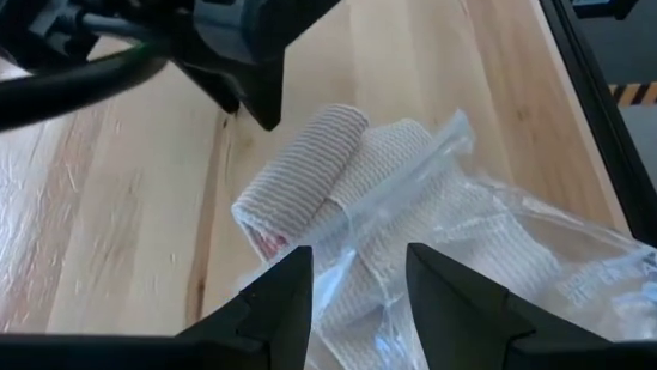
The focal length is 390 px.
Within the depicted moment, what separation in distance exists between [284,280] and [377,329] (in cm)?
12.6

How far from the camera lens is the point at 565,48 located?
0.272 metres

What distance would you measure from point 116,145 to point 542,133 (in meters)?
0.281

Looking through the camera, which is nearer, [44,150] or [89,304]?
[89,304]

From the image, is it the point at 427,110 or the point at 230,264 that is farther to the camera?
the point at 427,110

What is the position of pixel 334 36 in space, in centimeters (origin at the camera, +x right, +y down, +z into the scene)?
(0.4, -11.3, 29.7)

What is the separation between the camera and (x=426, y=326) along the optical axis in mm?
89

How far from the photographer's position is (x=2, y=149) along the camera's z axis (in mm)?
269

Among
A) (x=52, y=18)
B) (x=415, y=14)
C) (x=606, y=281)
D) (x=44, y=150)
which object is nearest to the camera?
(x=52, y=18)

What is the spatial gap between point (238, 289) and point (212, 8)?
0.470 ft

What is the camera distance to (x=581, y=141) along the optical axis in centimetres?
24.0

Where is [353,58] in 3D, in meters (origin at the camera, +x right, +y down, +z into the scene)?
(0.018, -0.093, 0.285)

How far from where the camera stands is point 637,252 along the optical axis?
0.201 metres

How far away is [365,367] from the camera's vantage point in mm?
182

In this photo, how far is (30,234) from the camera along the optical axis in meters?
0.236

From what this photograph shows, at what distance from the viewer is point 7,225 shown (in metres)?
0.240

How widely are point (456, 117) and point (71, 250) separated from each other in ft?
0.801

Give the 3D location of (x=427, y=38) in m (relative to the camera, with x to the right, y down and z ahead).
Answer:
(0.073, -0.108, 0.289)

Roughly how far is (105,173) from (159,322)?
4.36 inches

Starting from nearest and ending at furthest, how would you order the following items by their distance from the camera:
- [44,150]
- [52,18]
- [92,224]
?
[52,18]
[92,224]
[44,150]

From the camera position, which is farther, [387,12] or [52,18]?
[387,12]

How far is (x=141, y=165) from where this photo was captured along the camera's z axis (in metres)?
0.254

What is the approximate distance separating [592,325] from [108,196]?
281 millimetres
